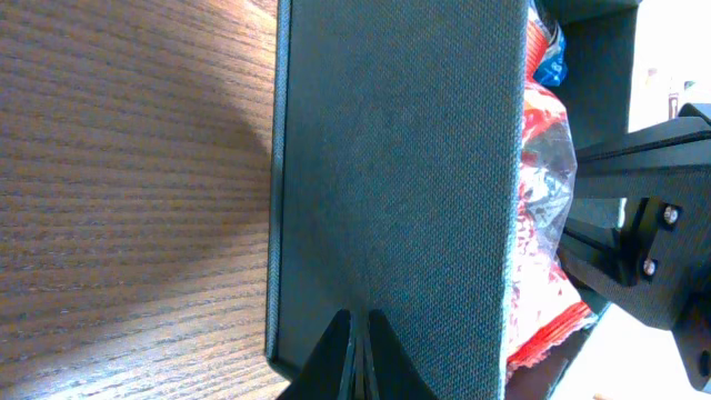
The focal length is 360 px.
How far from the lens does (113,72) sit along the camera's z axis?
90 mm

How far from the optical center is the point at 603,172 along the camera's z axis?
0.421 feet

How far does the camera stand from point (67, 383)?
0.287 feet

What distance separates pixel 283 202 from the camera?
0.123 metres

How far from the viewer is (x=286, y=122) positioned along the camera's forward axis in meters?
0.123

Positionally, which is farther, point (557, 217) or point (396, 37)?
point (557, 217)

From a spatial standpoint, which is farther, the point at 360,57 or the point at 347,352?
the point at 360,57

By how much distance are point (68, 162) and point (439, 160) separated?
87mm

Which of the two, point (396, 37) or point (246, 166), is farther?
point (246, 166)

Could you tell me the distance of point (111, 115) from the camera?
0.297 ft

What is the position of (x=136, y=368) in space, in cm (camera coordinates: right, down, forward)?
(-6.1, 4.6, 9.9)

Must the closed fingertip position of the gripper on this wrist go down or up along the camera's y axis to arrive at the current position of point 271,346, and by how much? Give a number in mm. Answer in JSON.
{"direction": "down", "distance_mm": 18}

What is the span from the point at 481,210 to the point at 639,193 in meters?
0.084

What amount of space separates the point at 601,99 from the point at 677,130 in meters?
0.113

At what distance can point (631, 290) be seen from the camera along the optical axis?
0.438 ft

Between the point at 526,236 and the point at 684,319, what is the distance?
0.064 m

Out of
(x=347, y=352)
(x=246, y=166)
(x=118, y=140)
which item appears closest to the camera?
(x=347, y=352)

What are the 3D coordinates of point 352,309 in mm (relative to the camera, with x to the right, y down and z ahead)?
(-2, 31, 101)

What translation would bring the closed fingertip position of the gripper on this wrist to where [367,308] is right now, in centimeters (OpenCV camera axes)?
(0.3, -0.5, 0.2)

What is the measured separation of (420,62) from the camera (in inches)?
3.31

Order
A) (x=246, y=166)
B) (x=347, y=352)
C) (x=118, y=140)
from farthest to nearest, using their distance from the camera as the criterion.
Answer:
(x=246, y=166) → (x=118, y=140) → (x=347, y=352)

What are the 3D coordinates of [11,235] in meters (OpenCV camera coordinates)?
(-0.076, 0.008, 0.078)

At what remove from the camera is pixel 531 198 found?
0.117 meters

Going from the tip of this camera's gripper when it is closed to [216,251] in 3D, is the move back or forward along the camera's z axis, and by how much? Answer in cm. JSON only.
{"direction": "forward", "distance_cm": 1.9}

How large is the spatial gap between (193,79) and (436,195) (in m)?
0.078

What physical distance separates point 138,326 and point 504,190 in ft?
0.330

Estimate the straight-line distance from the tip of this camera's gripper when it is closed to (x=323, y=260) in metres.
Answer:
0.023
